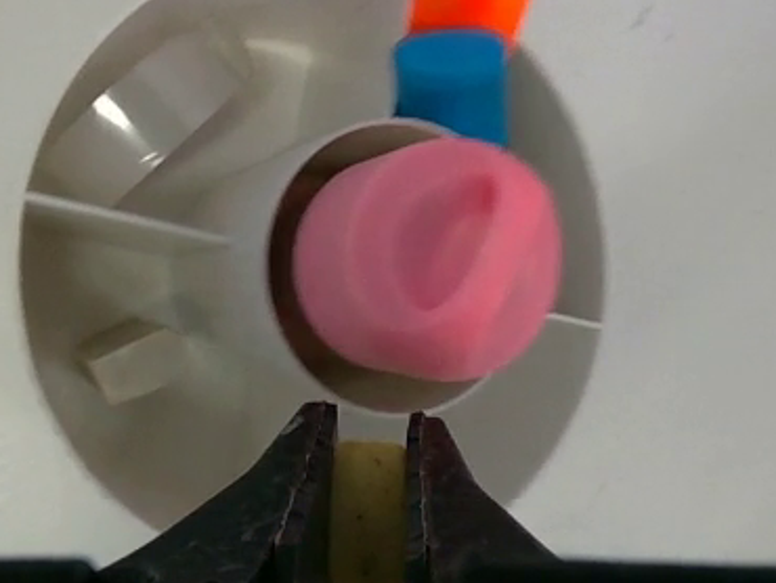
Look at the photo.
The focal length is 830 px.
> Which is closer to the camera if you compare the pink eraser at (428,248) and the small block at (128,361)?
Should be the pink eraser.
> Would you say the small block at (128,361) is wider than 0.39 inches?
yes
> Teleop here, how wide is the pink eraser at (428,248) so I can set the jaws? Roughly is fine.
That'd be about 2 inches.
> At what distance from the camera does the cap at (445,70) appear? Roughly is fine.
About 7 inches.
